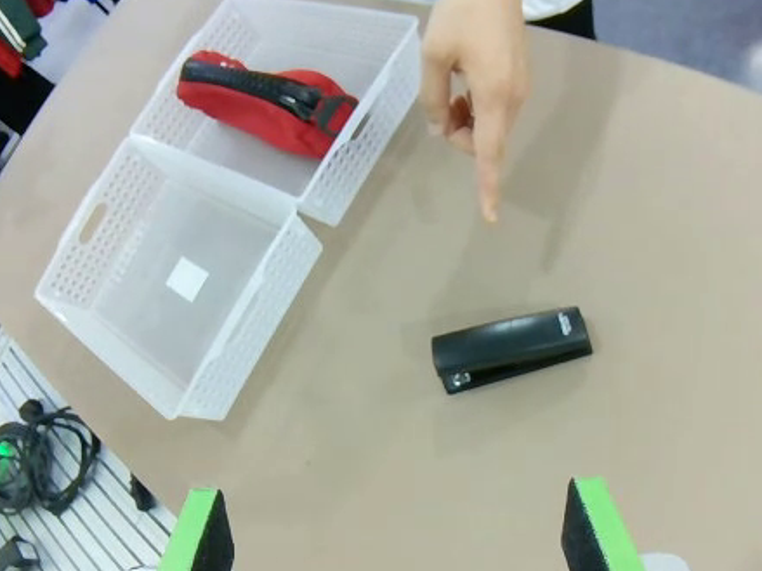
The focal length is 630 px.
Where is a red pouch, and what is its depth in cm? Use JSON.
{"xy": [295, 108], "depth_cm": 55.4}
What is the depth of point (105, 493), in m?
0.79
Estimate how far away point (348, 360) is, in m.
0.55
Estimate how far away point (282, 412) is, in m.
0.55
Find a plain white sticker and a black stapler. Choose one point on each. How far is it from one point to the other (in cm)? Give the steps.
Plain white sticker: pixel (188, 276), depth ≈ 65.0 cm
Black stapler: pixel (493, 351), depth ≈ 45.1 cm
Gap across the image ≈ 29.7 cm
Depth gap = 65.0 − 45.1 = 19.9 cm
Total distance = √(gap across the image² + depth gap²) = √(29.7² + 19.9²) = 35.8 cm
